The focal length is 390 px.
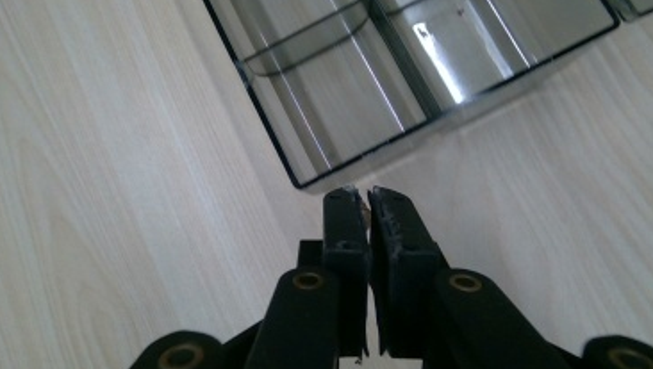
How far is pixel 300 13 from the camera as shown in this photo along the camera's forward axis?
0.187m

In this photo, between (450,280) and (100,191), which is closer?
(450,280)

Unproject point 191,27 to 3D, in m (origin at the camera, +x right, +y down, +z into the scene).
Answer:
(-0.067, -0.078, 0.192)

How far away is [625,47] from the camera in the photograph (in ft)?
0.566

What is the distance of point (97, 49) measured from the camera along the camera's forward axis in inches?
7.65

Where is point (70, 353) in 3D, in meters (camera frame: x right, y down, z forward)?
(-0.120, 0.079, 0.178)

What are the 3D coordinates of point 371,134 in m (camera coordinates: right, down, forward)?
(0.021, -0.023, 0.177)

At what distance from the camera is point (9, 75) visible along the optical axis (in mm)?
196

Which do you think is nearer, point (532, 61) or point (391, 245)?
point (391, 245)

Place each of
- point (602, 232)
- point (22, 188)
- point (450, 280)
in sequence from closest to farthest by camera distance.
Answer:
1. point (450, 280)
2. point (602, 232)
3. point (22, 188)

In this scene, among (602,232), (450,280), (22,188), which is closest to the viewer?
(450,280)

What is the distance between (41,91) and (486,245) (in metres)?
0.227

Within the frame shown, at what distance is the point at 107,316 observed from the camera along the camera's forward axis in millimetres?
179

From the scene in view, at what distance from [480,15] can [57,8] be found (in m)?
0.211

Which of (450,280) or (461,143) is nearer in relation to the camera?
(450,280)

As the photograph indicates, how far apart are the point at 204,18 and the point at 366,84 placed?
88 mm

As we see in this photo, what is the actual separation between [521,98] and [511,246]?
0.217ft

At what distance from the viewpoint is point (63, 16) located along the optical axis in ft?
0.649

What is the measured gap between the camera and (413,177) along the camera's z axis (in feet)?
0.573

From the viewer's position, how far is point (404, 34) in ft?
0.593

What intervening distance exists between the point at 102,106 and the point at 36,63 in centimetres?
4.4

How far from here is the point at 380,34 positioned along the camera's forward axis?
182 mm

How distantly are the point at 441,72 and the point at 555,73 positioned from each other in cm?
5.0
